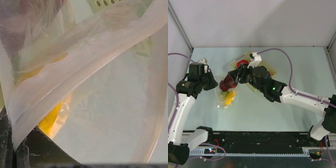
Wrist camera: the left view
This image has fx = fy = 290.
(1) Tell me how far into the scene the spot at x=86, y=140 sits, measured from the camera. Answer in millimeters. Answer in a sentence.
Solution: From the viewpoint of this photo, the spot at x=86, y=140 is 441 mm away.
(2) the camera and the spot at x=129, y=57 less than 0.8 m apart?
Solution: Yep
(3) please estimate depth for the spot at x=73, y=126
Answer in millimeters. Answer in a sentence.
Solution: From where the picture was taken, the spot at x=73, y=126 is about 426 mm away.
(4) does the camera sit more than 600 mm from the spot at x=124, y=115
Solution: Nope
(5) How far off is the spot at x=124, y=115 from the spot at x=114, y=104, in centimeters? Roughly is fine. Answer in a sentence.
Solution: In the real scene, the spot at x=114, y=104 and the spot at x=124, y=115 are separated by 3 cm, point to point.
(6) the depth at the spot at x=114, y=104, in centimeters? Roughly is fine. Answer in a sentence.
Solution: Seen from the camera, the spot at x=114, y=104 lies at a depth of 46 cm.
